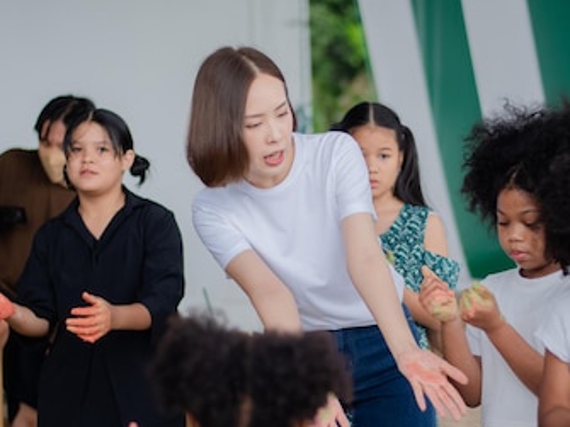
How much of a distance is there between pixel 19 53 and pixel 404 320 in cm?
368

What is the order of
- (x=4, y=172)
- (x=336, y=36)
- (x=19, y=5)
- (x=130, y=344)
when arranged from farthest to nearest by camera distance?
(x=336, y=36), (x=19, y=5), (x=4, y=172), (x=130, y=344)

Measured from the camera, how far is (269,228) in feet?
8.64

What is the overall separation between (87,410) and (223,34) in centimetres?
329

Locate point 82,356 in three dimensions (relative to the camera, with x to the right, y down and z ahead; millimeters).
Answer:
(-478, 337, 3153)

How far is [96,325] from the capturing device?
111 inches

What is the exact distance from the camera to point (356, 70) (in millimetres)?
20340

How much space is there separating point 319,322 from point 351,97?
17.7 metres

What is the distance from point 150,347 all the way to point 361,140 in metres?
0.72

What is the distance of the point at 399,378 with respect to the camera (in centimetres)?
267

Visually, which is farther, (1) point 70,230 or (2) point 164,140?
(2) point 164,140

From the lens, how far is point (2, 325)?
14.8 ft

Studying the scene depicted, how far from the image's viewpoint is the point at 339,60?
20291 mm

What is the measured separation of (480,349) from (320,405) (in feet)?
2.67

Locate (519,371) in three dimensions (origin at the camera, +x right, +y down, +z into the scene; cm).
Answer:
(42, 28, 237)

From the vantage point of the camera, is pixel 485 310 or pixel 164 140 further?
pixel 164 140

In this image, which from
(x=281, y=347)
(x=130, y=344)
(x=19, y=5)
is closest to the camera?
(x=281, y=347)

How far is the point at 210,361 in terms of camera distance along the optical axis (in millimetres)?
1844

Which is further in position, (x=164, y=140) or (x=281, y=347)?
(x=164, y=140)

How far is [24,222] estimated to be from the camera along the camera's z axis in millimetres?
4154

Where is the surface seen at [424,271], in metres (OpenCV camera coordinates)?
(0.25, 0.11, 2.42)

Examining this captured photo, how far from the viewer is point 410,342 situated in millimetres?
2396

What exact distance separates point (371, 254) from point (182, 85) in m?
3.64
